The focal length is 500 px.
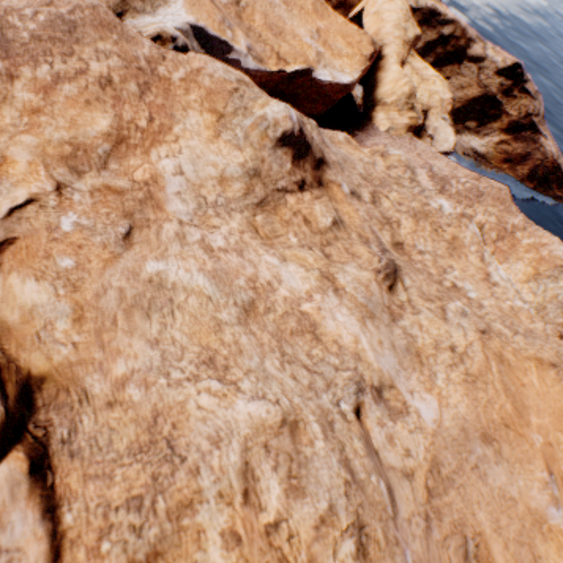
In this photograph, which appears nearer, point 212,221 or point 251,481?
point 251,481

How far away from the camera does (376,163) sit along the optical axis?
3522 centimetres

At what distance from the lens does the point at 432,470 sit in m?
20.9

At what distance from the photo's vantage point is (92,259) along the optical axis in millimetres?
17758

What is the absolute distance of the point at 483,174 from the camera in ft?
210

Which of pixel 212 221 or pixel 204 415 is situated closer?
pixel 204 415

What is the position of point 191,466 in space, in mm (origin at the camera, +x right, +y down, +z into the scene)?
(-2497, 4835, 13983)

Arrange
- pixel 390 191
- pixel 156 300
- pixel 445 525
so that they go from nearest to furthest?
pixel 156 300
pixel 445 525
pixel 390 191

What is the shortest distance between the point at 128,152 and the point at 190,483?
13702 mm

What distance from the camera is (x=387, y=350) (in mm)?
22712

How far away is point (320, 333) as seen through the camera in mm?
21040

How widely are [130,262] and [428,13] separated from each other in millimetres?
53331

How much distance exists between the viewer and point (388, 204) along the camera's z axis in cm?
3193

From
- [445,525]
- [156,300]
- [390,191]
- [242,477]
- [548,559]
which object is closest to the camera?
[242,477]

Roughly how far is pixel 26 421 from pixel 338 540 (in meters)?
9.35

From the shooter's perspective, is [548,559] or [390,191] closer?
[548,559]

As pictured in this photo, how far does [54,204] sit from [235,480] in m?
11.5

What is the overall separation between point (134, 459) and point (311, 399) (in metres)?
6.48

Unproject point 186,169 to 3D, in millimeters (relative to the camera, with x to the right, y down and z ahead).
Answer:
(-4391, -5201, 22450)

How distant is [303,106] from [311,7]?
10.0m

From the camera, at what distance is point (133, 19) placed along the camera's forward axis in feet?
84.2

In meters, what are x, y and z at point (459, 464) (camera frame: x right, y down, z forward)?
(6.49, 6.74, 21.84)

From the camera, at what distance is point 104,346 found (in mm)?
15864
